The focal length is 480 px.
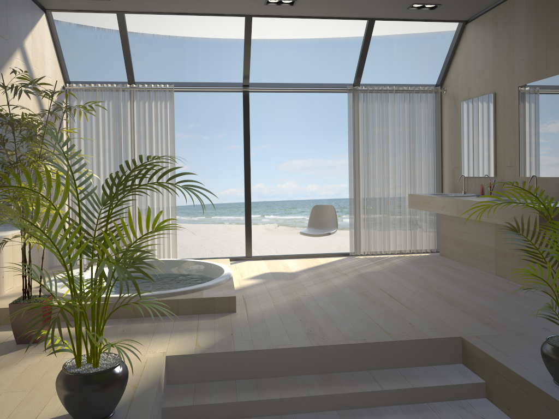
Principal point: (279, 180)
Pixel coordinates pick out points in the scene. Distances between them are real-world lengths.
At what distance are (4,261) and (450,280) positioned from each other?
3925 millimetres

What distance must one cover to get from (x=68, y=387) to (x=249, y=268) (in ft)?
11.3

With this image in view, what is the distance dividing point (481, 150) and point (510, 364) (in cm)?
307

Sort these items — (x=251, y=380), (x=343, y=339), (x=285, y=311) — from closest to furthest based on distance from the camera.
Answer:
1. (x=251, y=380)
2. (x=343, y=339)
3. (x=285, y=311)

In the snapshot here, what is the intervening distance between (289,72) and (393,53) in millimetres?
3456

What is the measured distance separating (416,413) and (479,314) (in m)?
1.18

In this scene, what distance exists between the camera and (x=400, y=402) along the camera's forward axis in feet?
8.94

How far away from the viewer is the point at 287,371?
115 inches

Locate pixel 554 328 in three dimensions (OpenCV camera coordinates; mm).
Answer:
(1822, 977, 3197)

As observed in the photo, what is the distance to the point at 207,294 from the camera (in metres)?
3.74

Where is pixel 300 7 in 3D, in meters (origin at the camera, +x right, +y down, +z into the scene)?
(0.22, -1.78, 4.96)

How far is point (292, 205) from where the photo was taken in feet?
53.3

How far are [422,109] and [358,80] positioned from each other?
888 mm

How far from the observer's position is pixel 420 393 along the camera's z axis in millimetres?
2740

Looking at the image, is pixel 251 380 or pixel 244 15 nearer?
pixel 251 380

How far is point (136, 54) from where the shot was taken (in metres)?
15.1

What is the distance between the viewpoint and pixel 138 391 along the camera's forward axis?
2362 mm

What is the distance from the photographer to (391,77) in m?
15.9

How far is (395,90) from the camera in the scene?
5.96 metres

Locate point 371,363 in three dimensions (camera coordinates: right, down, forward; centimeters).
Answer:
(57, 113, 298)

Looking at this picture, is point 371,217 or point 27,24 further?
point 371,217

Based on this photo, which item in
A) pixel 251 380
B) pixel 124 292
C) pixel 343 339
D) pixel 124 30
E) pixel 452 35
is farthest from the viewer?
pixel 452 35

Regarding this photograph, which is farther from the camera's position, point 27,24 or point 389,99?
point 389,99
